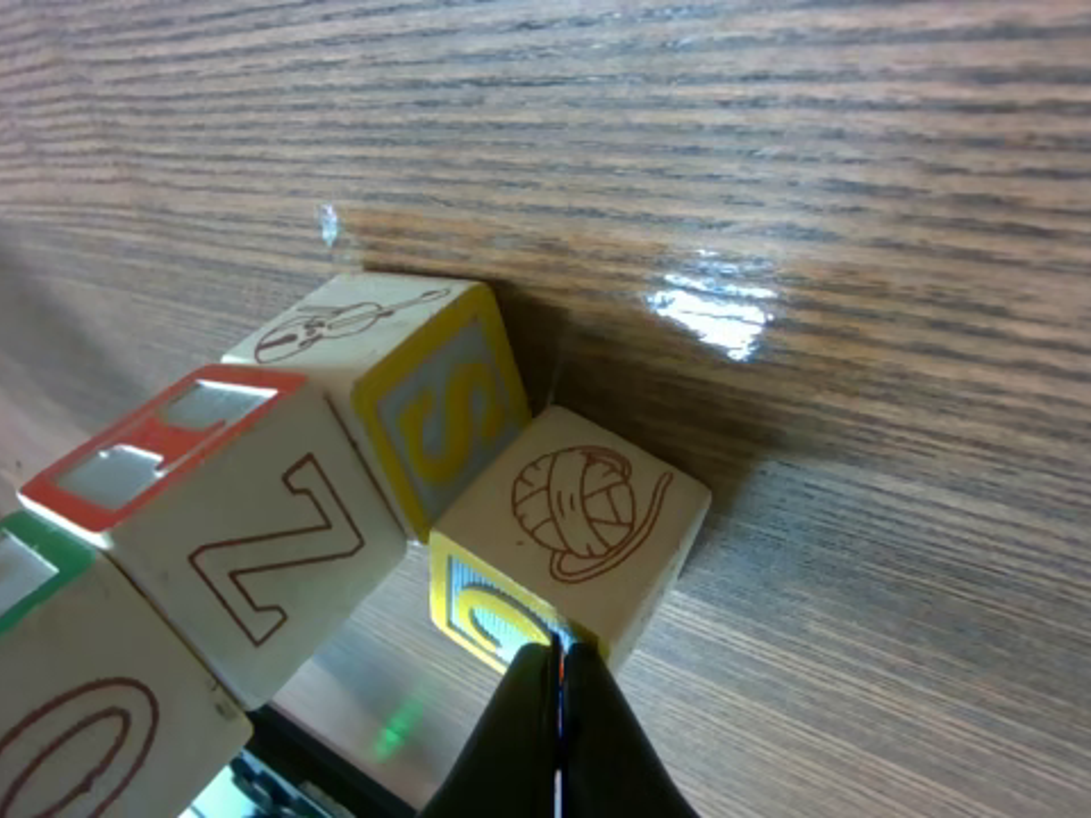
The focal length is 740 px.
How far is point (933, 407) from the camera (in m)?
0.08
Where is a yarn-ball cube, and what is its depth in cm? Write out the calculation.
Position in the image: (569, 532)
Opposite edges: (487, 665), (622, 438)
Size in the image = sqrt((622 - 487)^2 + (665 - 438)^2) = 264 px
True size: about 3.8 cm
Depth = focal length * true size / size in the image = 740 * 3.8 / 264 = 10.7 cm
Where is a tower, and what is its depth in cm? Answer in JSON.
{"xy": [251, 523], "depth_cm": 8.6}
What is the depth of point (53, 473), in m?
0.09
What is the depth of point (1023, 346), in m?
0.07
